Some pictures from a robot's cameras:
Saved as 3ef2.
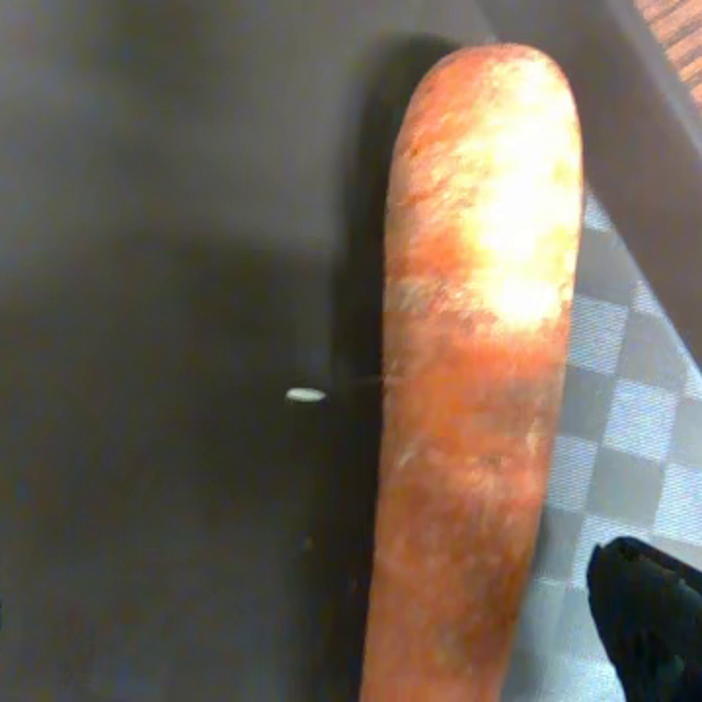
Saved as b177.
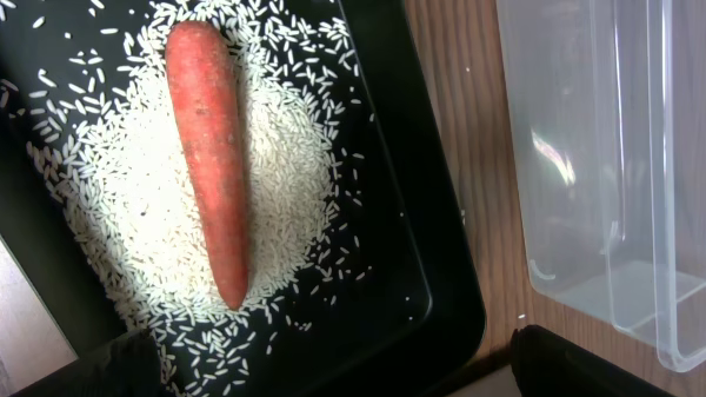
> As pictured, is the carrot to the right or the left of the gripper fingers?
left
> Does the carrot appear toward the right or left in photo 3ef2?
right
